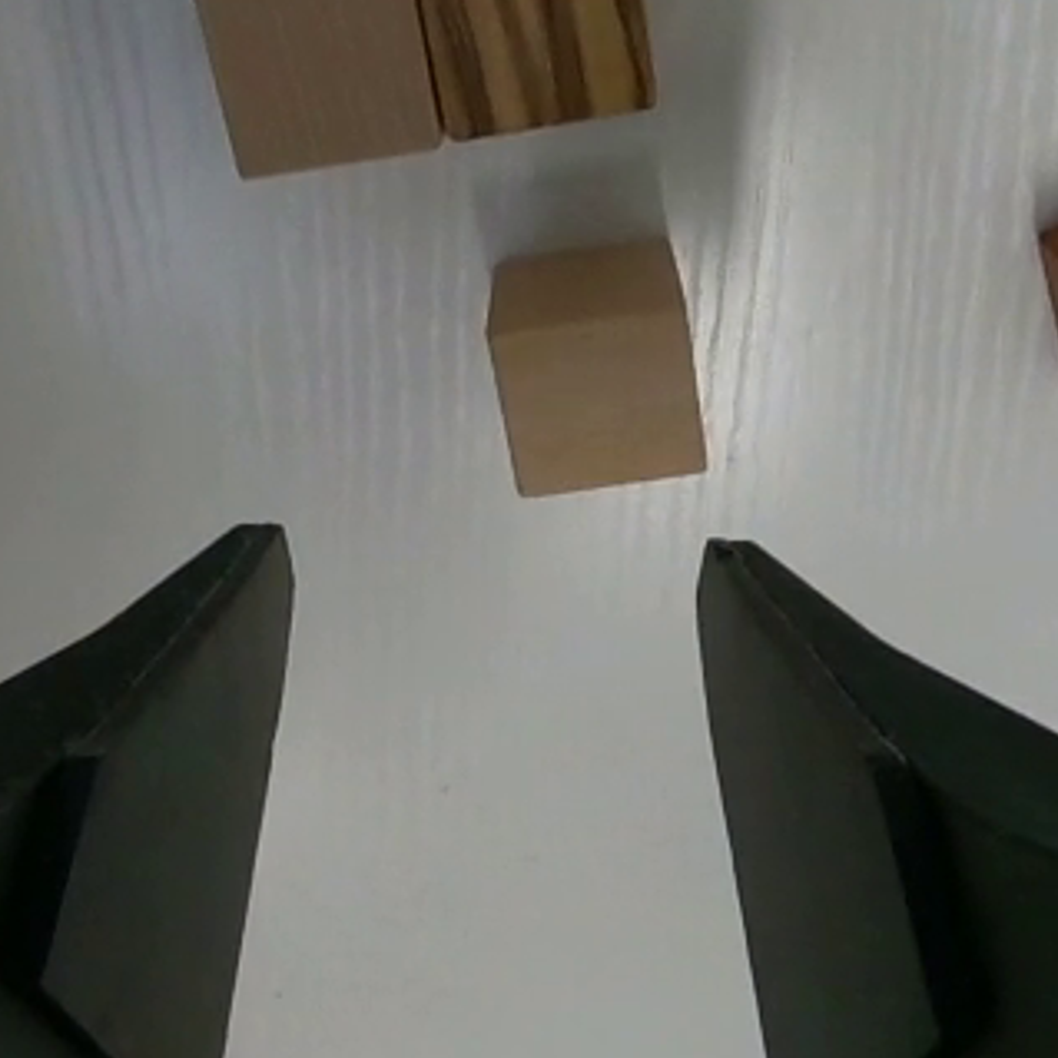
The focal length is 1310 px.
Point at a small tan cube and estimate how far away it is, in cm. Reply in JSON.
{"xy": [595, 363], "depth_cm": 19.2}
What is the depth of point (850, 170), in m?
0.209
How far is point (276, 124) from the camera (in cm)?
18.0
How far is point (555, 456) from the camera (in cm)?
19.8
